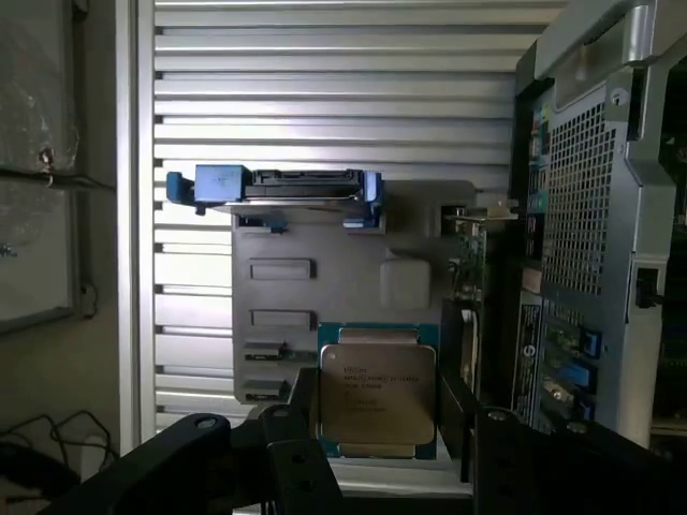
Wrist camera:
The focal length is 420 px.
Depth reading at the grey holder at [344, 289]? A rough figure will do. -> about 38 cm
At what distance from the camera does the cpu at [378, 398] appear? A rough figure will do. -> about 15 cm
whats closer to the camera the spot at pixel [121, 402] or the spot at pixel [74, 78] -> the spot at pixel [121, 402]
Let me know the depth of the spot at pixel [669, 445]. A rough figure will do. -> about 36 cm
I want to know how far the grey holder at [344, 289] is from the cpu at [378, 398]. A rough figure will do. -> about 24 cm
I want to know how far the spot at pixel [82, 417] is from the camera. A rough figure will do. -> about 132 cm
